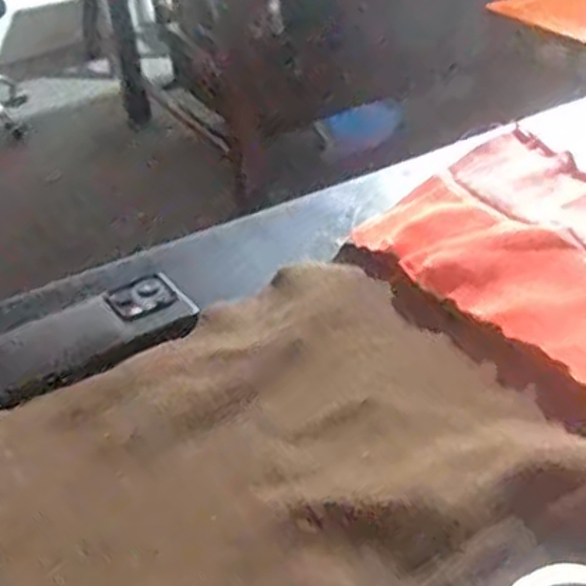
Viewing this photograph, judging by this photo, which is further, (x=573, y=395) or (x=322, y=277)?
(x=322, y=277)

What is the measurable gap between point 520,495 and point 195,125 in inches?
81.55

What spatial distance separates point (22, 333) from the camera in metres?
0.684

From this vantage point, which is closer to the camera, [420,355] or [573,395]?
[573,395]

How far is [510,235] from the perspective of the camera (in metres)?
0.736

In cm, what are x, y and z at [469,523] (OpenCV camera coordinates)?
(10.0, 13.1, 50.2)

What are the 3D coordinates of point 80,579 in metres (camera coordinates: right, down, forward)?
(-0.121, 0.164, 0.507)

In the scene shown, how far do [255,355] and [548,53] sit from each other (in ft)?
6.004

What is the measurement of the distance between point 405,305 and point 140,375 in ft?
0.662

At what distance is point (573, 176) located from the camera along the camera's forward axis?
82.3 centimetres

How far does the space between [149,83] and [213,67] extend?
25.6cm

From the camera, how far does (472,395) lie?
59.6cm

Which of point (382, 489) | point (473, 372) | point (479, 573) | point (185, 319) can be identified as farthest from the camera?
point (185, 319)

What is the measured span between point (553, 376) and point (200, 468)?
0.780 ft

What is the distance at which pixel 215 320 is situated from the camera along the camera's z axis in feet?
2.205

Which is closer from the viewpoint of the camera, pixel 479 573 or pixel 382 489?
pixel 479 573

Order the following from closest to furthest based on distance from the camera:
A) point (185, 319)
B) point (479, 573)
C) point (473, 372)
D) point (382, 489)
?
point (479, 573), point (382, 489), point (473, 372), point (185, 319)

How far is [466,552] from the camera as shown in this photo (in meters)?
0.492

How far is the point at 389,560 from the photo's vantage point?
0.498 m

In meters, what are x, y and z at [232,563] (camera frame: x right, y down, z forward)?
(-0.035, 0.156, 0.510)

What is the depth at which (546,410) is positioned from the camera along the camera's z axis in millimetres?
570

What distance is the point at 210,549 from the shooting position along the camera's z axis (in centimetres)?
51.8

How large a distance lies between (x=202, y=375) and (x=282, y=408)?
0.213 feet
